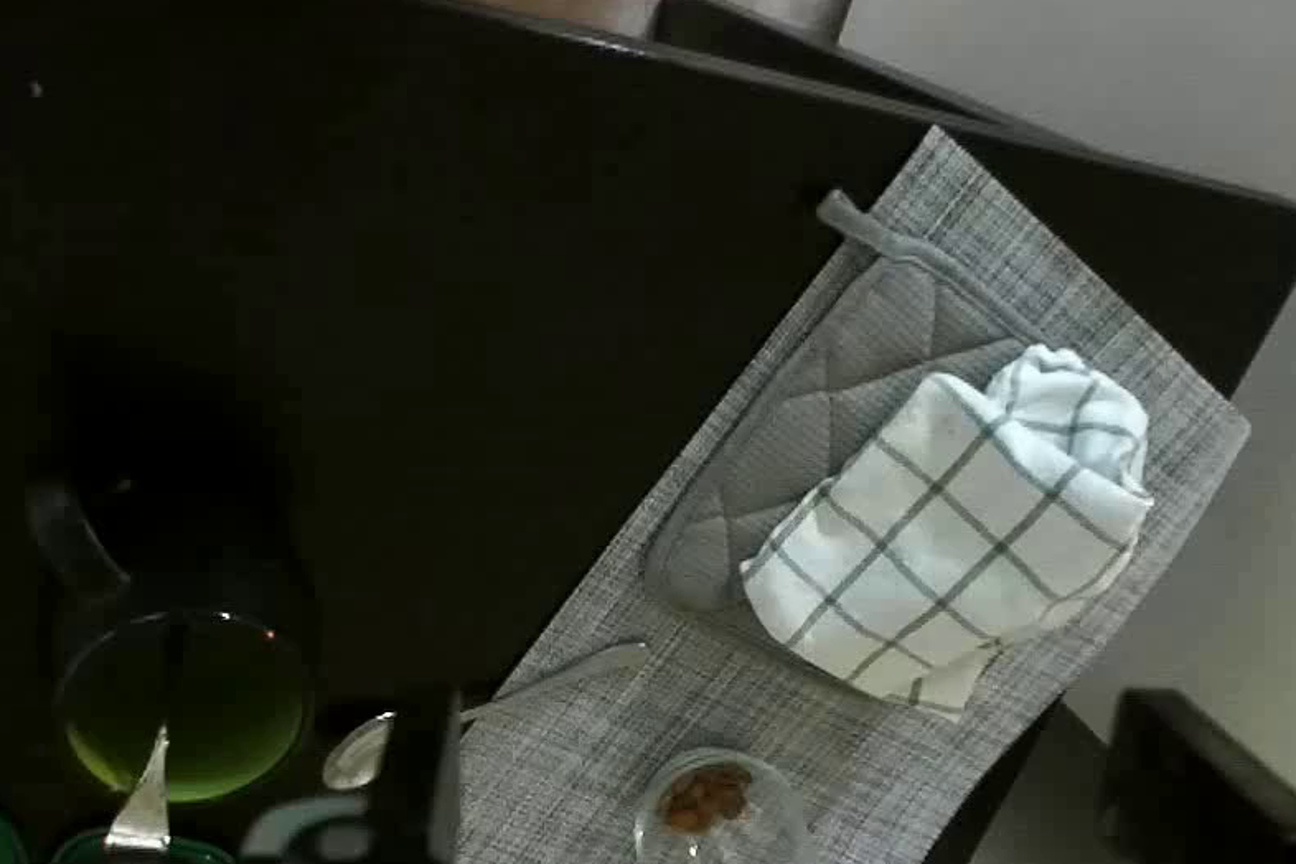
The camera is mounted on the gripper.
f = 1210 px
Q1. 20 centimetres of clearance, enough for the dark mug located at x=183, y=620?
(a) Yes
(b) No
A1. a

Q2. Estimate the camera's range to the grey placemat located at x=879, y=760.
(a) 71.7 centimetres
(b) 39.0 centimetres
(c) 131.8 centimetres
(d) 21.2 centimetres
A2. a

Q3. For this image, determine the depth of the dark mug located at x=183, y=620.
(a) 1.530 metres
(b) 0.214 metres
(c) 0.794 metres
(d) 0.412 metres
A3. d

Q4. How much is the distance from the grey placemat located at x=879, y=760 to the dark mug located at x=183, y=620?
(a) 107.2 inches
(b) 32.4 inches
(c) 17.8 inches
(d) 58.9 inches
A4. c

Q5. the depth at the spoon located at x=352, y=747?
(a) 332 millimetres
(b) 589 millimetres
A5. b

